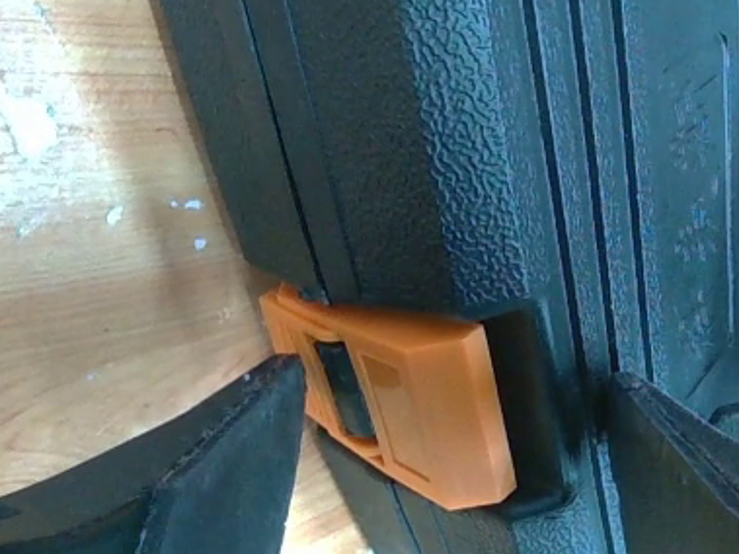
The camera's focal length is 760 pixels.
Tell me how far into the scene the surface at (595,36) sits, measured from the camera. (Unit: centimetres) 11.4cm
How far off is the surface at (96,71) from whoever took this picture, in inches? 5.2in
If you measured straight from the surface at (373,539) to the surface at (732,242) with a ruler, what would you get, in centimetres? 11.3cm
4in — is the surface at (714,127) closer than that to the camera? no
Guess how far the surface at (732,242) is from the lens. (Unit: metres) 0.170m
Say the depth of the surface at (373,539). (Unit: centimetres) 19.0cm
